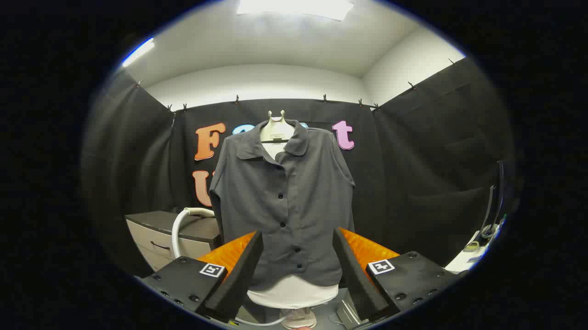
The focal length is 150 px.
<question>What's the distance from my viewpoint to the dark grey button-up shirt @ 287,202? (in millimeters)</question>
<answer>453mm.</answer>
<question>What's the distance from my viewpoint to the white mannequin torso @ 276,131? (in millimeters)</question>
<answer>543mm.</answer>
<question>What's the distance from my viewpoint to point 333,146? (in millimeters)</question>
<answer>527mm.</answer>
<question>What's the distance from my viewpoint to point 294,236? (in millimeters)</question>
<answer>426mm.</answer>
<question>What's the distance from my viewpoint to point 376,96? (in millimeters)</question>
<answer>1638mm.</answer>
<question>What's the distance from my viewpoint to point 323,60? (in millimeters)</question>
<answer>1619mm.</answer>
